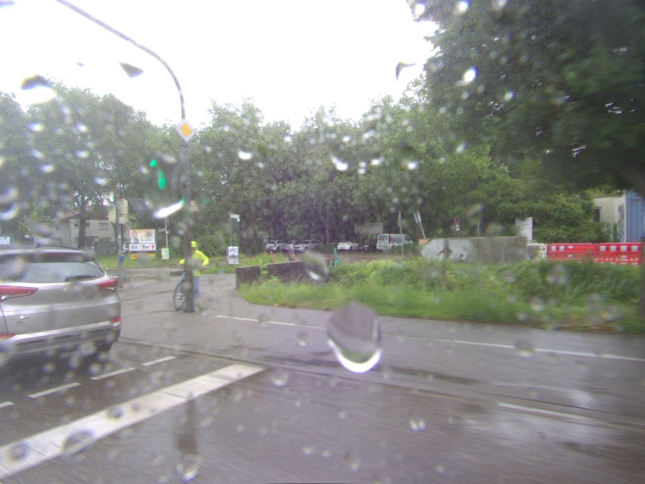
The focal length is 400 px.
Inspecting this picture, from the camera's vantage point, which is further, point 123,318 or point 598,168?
point 598,168

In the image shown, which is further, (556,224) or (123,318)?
(556,224)

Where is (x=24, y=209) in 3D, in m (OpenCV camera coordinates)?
(-26.82, -2.79, 34.62)

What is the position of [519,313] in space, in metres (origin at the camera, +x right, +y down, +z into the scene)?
(3.47, 1.22, 7.11)

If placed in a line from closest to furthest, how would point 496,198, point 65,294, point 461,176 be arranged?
point 65,294
point 496,198
point 461,176

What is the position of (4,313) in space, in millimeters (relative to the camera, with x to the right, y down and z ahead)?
(-3362, 730, 4047)

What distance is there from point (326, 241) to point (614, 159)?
43.0 meters

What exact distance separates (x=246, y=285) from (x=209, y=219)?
101 ft

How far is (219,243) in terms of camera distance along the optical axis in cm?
3779

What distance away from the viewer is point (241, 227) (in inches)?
2484

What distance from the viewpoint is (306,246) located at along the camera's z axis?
161 ft

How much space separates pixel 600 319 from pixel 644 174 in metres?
2.36

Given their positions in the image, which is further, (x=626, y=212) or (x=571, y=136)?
(x=626, y=212)

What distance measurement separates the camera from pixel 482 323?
7235 mm

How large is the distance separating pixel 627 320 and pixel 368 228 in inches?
1797

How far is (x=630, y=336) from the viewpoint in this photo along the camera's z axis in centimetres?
606

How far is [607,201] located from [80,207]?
59286mm

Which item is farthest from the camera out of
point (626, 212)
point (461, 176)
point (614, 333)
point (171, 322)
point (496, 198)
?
point (461, 176)

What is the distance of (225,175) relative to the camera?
54519 mm

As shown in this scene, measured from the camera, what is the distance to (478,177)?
1347 inches

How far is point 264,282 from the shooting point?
1196 centimetres

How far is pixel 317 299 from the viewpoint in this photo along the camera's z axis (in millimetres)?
9423

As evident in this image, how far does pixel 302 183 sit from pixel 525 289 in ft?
117
